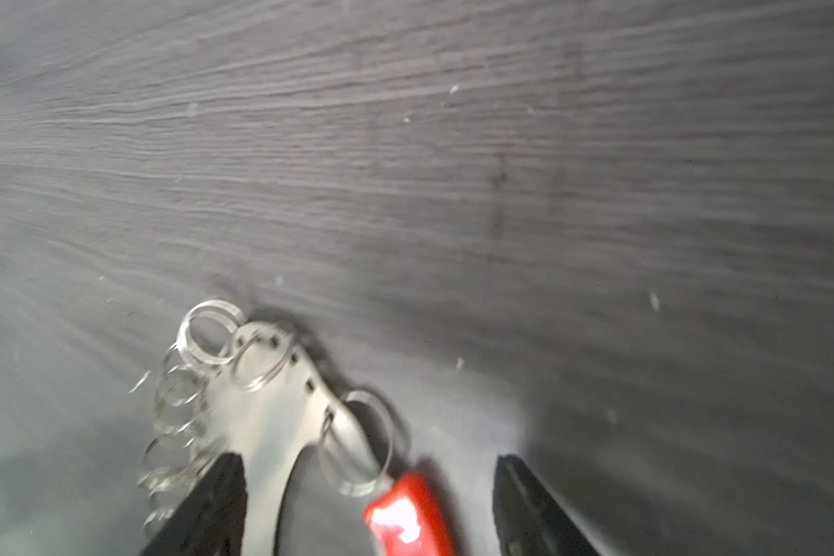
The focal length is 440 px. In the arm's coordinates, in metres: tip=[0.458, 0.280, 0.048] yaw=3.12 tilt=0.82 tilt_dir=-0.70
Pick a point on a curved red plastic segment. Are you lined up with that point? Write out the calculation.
Curved red plastic segment: at (404, 517)
Where the gripper would land, going straight down: (431, 431)
Offset right in the picture ≈ -0.005 m
Offset up in the picture ≈ -0.021 m
Picture right, in the arm's axes = (cos(yaw), sin(yaw)) = (cos(3.12), sin(3.12)) = (-1.000, 0.022)
Picture up, in the arm's axes = (-sin(yaw), cos(yaw)) = (-0.022, -1.000)
Move = offset right × picture right + offset up × picture up = -0.005 × (-1.000, 0.022) + (-0.021) × (-0.022, -1.000) = (0.005, 0.021) m
New position = tip + move = (0.458, 0.280) + (0.005, 0.021) = (0.463, 0.301) m
Distance to move = √(0.005² + 0.021²) = 0.022 m
Lined up (within 0.02 m)? 0.022 ≥ 0.02, so no
